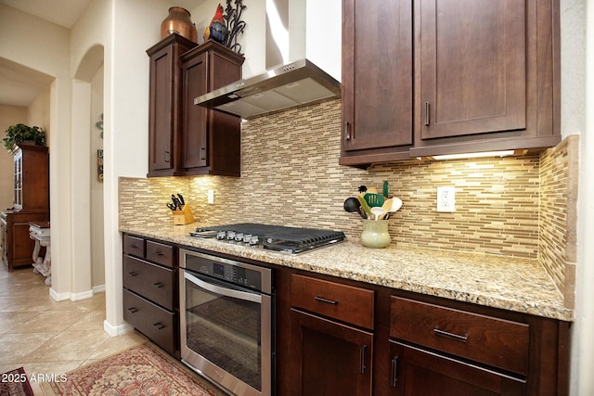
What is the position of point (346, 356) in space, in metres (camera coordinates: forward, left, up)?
(1.06, -0.20, -0.63)

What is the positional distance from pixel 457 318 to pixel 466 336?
53mm

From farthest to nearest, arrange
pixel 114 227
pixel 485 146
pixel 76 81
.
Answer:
pixel 76 81 > pixel 114 227 > pixel 485 146

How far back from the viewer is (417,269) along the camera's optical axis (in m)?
1.03

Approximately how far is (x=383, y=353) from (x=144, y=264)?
72.9 inches

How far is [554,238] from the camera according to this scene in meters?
0.90

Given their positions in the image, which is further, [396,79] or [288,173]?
[288,173]

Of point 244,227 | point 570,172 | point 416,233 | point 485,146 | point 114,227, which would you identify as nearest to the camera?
point 570,172

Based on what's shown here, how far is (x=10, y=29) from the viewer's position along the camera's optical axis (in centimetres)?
275

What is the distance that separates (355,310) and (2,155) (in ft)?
25.8

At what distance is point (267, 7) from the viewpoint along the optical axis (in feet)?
6.39

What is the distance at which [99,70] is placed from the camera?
10.7ft

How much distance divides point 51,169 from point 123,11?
202cm

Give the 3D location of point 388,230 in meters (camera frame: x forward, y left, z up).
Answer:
(1.56, -0.53, -0.19)

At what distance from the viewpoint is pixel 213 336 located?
5.18 ft

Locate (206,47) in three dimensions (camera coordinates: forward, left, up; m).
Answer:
(2.10, 0.71, 1.18)

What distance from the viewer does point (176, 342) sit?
183cm

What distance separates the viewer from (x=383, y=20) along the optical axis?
1.26 metres

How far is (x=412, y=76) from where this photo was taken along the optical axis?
118 cm

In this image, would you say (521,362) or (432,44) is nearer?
(521,362)

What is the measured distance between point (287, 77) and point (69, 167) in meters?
3.09

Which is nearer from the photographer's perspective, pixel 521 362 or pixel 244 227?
pixel 521 362

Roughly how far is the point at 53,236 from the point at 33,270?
6.17 feet
